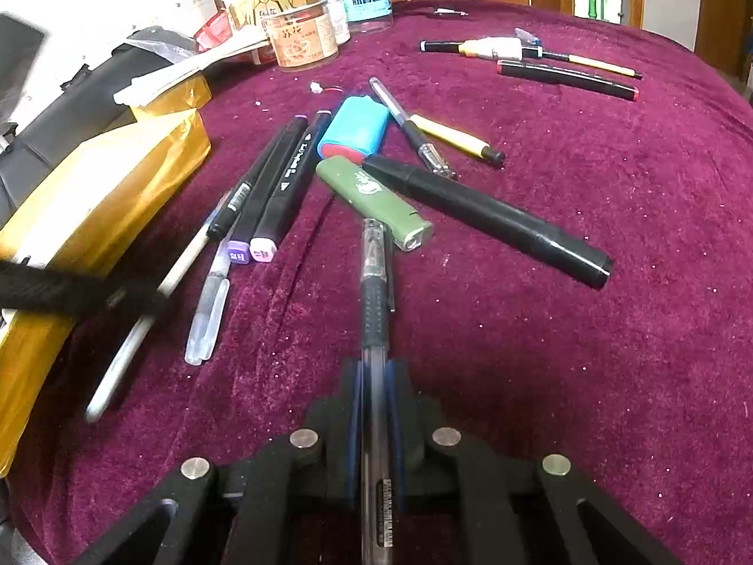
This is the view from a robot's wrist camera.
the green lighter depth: 18.9cm
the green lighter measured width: 1.9cm
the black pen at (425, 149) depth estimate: 20.3cm
